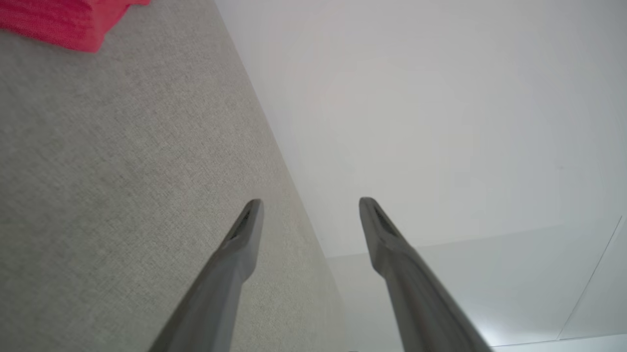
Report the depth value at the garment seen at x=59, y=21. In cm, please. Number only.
11.1

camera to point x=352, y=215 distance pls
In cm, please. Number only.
74.8

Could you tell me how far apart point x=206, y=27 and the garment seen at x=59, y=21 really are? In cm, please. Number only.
19.7

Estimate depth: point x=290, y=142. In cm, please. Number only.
62.0

